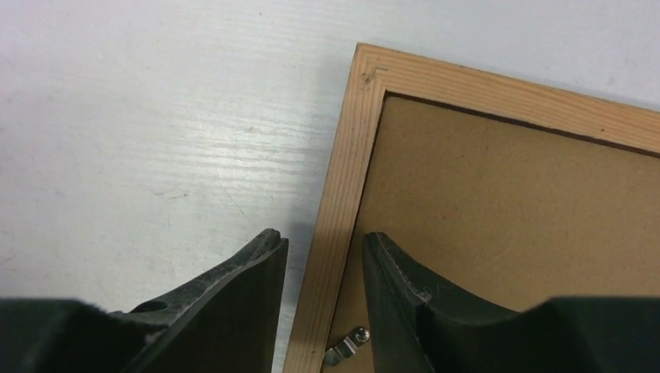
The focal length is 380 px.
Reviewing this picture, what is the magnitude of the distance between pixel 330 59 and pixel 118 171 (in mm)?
106

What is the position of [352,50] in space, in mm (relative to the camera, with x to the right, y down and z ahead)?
(10, -58, 162)

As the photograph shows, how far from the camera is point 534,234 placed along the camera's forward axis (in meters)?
0.160

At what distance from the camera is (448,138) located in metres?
0.157

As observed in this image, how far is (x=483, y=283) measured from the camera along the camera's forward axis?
0.162m

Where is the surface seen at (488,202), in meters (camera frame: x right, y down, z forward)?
(0.068, 0.007, 0.159)

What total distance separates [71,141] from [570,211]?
21.9 cm

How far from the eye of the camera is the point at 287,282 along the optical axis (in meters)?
0.167

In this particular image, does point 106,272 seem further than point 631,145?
Yes

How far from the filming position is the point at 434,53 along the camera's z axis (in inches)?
6.33

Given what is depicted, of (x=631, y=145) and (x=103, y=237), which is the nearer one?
(x=631, y=145)

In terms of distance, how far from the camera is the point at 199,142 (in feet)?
0.541

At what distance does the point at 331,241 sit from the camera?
0.499 feet

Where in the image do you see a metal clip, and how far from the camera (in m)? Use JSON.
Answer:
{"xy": [347, 348], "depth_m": 0.161}

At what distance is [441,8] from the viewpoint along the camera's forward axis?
160mm

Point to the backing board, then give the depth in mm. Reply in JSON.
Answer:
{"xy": [529, 244], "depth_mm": 160}

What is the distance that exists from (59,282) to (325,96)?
147 mm

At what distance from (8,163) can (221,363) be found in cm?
16.5
